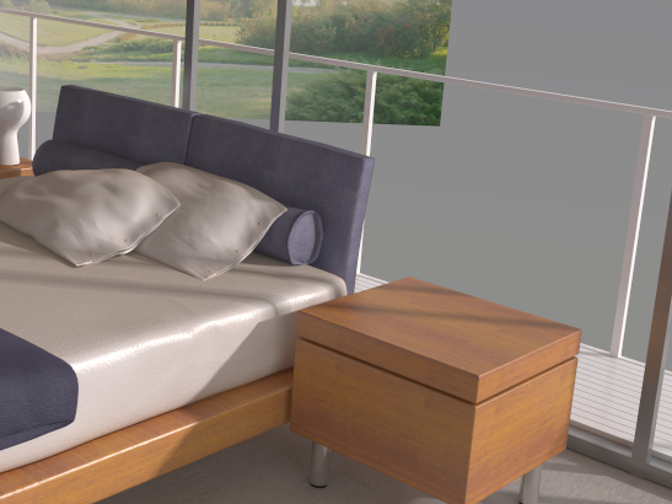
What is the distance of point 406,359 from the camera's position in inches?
119

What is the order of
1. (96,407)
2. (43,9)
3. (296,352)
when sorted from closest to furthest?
(96,407), (296,352), (43,9)

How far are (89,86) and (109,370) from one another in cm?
2114

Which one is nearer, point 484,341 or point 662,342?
point 484,341

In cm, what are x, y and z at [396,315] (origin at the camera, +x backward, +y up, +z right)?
(-328, -19, 18)

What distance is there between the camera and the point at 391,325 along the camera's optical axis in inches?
126

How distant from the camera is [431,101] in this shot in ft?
80.9

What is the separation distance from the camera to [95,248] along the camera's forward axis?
3.56 m

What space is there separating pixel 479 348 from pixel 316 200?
36.9 inches

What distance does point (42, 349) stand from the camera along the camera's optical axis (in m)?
2.78

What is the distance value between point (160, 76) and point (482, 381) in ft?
69.7

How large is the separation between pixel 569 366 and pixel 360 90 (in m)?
21.3

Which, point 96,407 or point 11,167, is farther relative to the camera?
point 11,167

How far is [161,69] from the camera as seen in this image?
916 inches

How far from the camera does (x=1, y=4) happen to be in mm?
22235

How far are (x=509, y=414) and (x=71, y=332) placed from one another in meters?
1.21

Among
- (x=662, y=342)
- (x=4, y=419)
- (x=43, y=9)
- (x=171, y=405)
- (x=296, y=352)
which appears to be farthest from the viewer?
(x=43, y=9)

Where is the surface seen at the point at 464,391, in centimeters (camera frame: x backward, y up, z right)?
(-291, -36, 33)

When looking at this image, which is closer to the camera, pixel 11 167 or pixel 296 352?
pixel 296 352

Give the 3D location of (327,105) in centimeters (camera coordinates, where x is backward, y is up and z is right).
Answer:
(-2420, 327, -19)

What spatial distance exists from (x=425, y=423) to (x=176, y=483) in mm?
834

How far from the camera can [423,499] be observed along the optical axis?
3.39 metres

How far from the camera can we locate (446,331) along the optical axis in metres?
3.18
